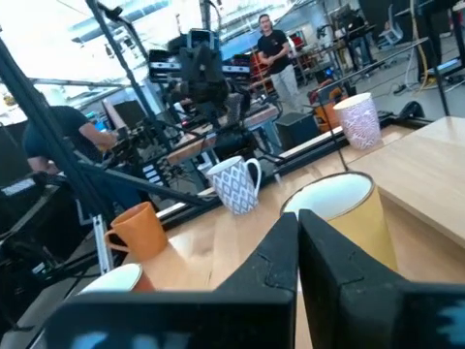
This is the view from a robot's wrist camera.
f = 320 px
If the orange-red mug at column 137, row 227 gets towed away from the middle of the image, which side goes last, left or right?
right
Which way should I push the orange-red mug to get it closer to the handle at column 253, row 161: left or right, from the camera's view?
right
